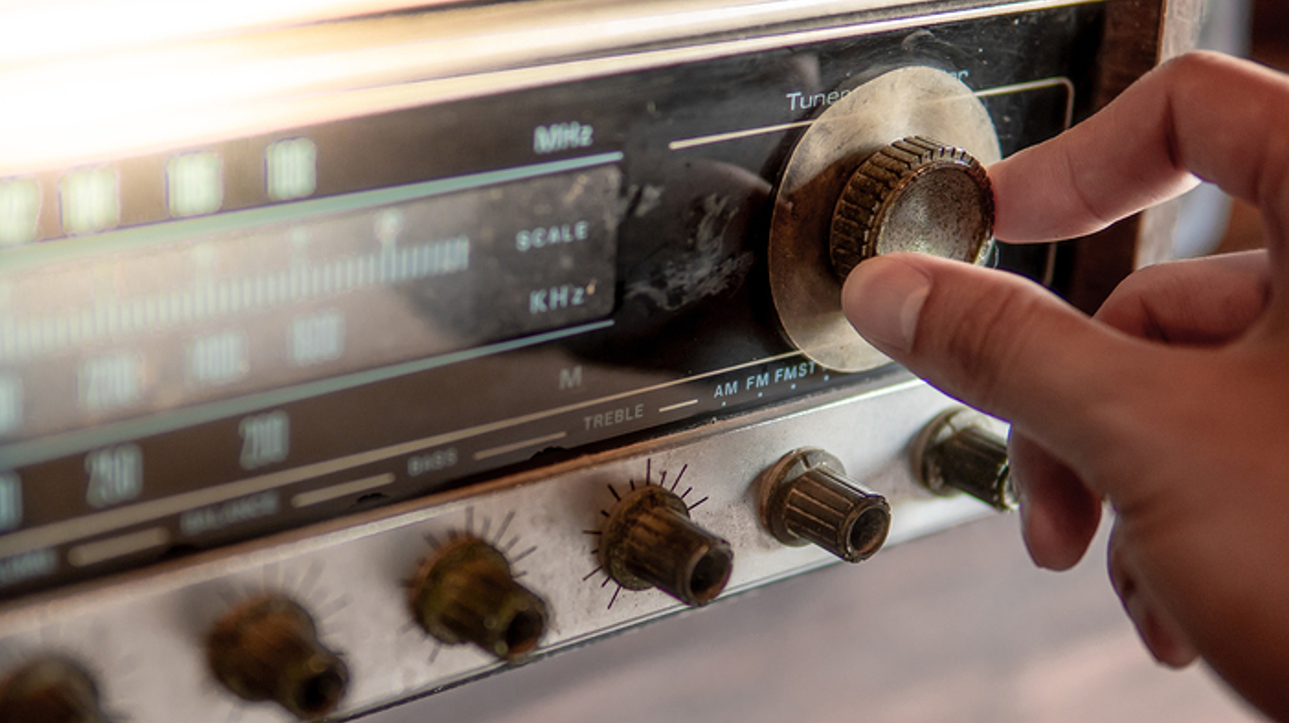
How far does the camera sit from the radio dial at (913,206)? Estimated at 302 millimeters.
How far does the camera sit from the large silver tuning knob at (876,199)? Estimated at 300 millimeters.
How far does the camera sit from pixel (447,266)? Estimated at 276 millimeters.
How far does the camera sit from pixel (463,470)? Estimated at 293 millimeters.
